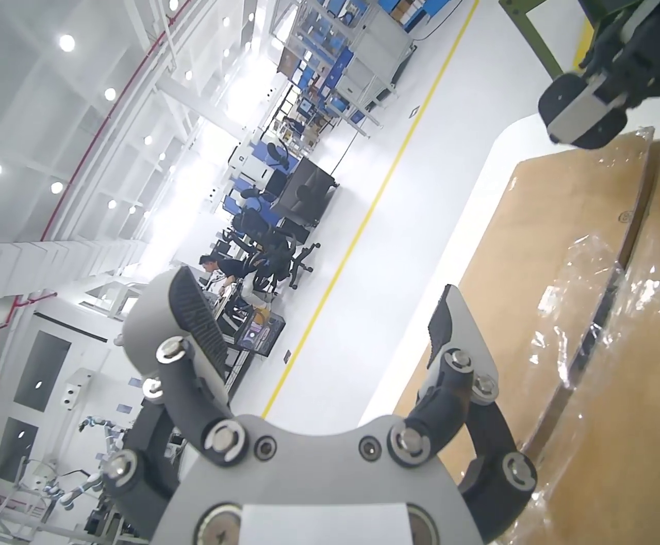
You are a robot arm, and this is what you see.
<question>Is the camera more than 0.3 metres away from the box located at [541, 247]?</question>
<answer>no</answer>
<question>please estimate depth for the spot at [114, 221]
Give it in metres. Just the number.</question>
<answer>6.75</answer>
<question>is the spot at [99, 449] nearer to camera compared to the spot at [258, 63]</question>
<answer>yes</answer>
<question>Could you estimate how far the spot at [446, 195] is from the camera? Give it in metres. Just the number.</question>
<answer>1.58</answer>
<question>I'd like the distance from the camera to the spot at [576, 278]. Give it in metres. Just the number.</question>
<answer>0.17</answer>
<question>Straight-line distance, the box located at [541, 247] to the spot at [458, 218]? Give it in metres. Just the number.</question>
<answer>1.38</answer>
